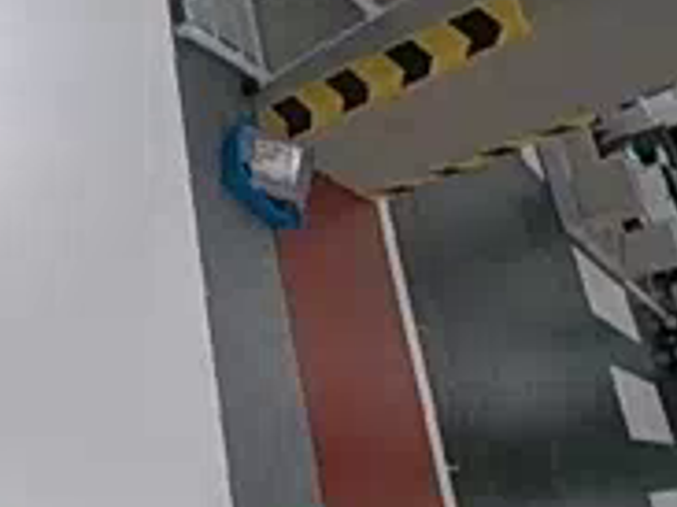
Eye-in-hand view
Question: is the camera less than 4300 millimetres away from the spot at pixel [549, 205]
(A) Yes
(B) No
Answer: (B) No

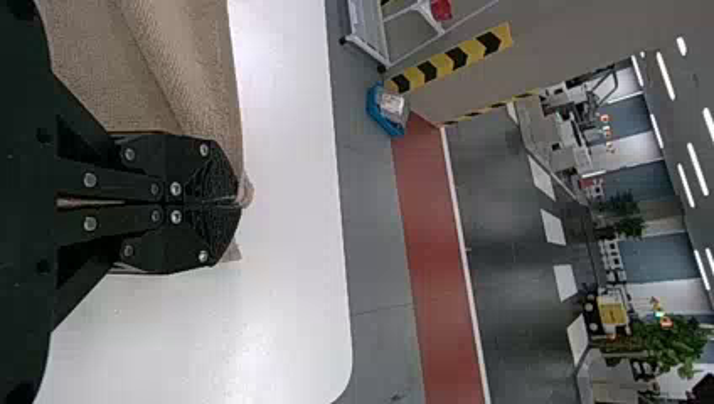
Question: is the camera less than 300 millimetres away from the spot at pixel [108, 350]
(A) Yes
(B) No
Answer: (A) Yes

